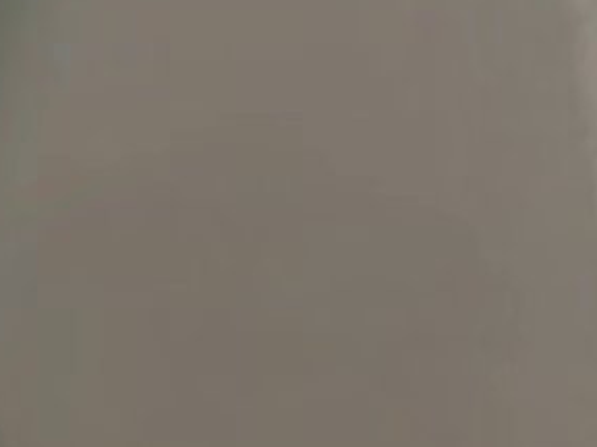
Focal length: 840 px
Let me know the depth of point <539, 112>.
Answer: 0.049 m.
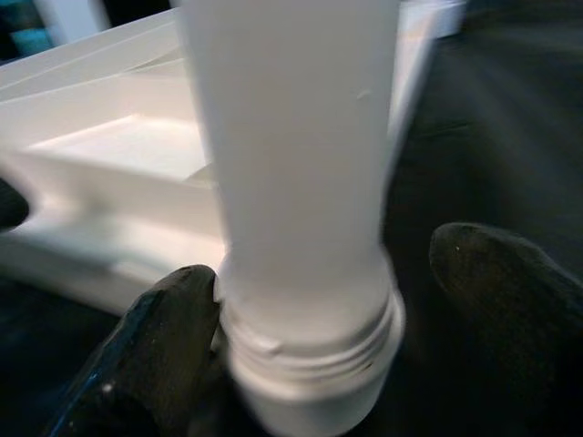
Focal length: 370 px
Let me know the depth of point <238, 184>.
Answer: 0.066 m.
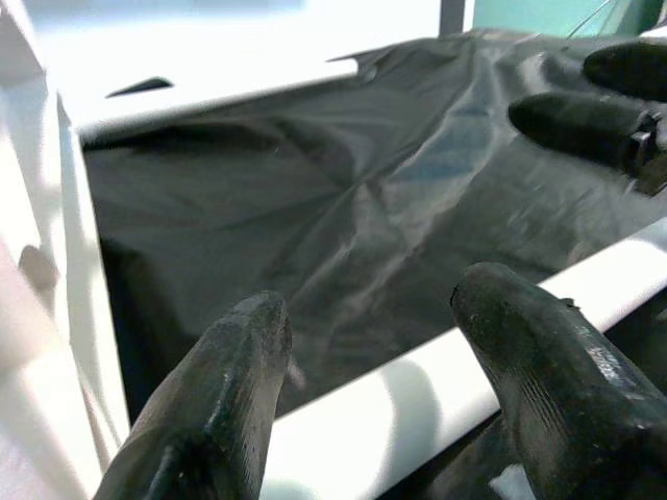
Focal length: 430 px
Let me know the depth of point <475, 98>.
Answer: 0.451 m.
